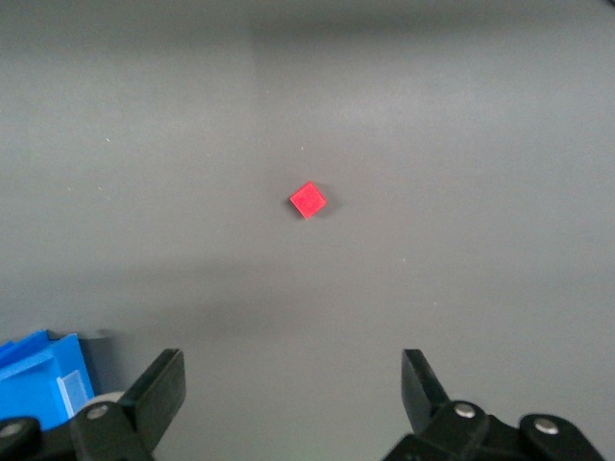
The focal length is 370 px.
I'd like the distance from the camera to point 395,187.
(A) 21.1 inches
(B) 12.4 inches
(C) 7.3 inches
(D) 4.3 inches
A
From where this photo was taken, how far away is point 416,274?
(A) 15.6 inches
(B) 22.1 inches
B
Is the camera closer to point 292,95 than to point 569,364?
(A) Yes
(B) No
A
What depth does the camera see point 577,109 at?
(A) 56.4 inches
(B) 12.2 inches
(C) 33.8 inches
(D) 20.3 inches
D
